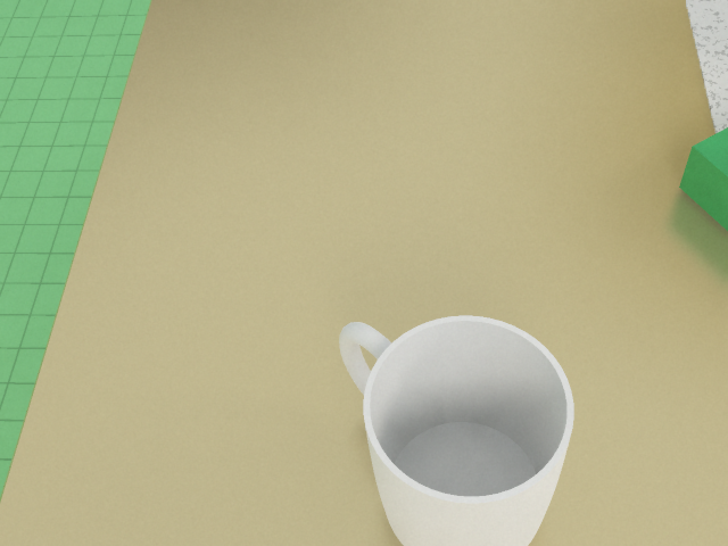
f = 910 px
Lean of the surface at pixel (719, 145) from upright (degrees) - 90 degrees
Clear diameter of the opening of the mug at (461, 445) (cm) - 8.0 centimeters
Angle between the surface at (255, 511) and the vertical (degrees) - 90 degrees
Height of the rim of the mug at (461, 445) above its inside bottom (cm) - 9.1 centimeters
